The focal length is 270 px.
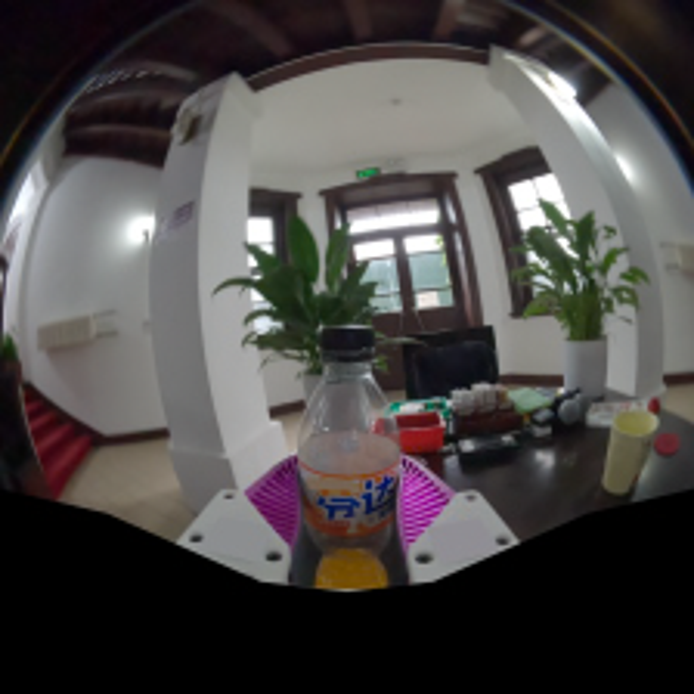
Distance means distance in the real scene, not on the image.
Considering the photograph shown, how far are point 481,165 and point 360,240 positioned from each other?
227.7 cm

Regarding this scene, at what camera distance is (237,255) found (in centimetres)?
142.9

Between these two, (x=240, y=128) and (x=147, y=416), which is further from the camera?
(x=147, y=416)

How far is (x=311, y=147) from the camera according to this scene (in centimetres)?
288.4

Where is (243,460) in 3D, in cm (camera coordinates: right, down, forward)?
(-56.8, 61.6, 128.6)

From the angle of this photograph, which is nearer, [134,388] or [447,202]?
[134,388]

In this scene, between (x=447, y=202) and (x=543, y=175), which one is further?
(x=447, y=202)

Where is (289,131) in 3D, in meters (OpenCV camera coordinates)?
(-0.726, -2.629, 2.472)

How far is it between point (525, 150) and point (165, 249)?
4087 mm

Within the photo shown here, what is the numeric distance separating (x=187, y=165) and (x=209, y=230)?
0.55m

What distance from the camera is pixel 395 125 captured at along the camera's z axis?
249.8 cm

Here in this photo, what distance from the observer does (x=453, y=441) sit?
0.50 metres

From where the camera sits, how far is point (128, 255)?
2.36m

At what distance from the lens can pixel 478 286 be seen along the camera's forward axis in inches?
127.16

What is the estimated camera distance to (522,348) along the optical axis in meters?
3.07

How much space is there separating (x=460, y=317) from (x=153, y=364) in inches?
167.26

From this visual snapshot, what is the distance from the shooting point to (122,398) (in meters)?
2.36

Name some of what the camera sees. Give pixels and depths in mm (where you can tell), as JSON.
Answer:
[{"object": "dark screw cap", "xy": [351, 345]}, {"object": "pale yellowish cup", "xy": [630, 450]}, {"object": "white pillar", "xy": [206, 264], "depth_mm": 1186}, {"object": "clear plastic bottle", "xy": [351, 466]}, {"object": "leafy green potted plant", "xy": [314, 289]}]
